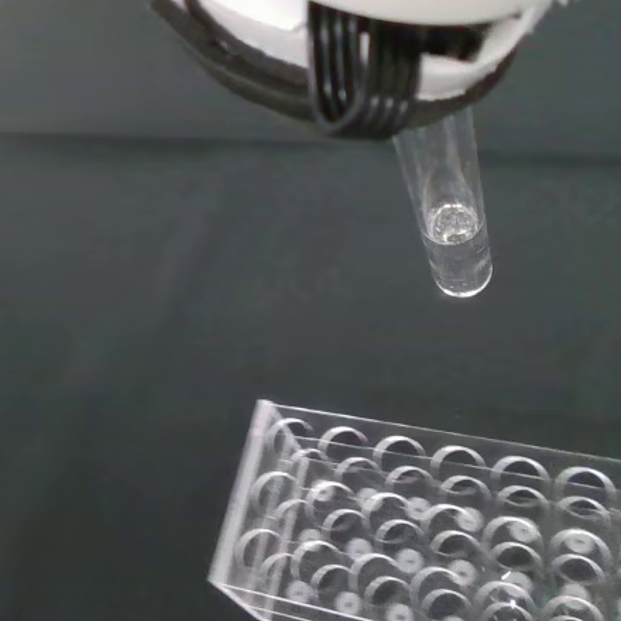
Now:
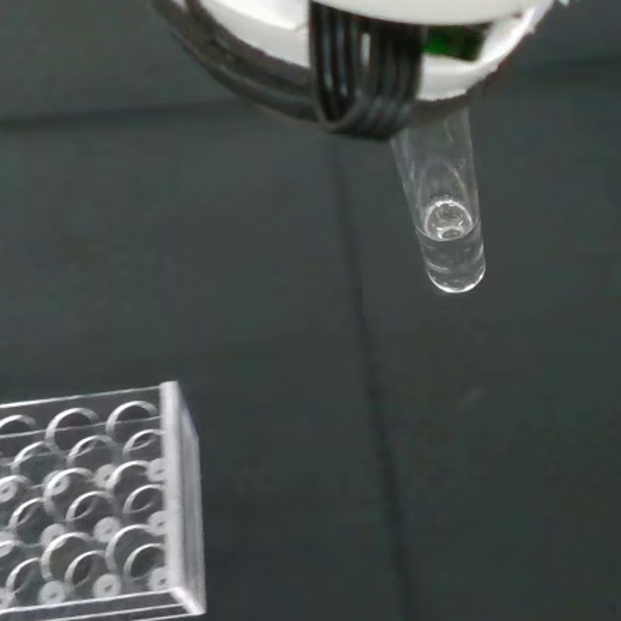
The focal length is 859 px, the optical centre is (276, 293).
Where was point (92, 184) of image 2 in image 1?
out of view
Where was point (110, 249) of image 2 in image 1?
out of view
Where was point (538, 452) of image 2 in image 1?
out of view
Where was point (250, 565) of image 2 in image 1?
out of view
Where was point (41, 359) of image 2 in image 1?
out of view
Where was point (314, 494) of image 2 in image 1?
out of view
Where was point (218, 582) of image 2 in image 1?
out of view
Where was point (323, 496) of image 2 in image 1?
out of view
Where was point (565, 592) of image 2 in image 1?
out of view
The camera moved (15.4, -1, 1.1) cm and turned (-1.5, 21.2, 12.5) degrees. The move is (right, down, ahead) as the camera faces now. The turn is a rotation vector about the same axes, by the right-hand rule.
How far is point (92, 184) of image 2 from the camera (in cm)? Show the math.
Match in image 1: out of view, so can't triangulate
Depth ≈ 48.5 cm
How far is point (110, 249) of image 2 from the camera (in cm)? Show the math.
Match in image 1: out of view, so can't triangulate
Depth ≈ 46.5 cm
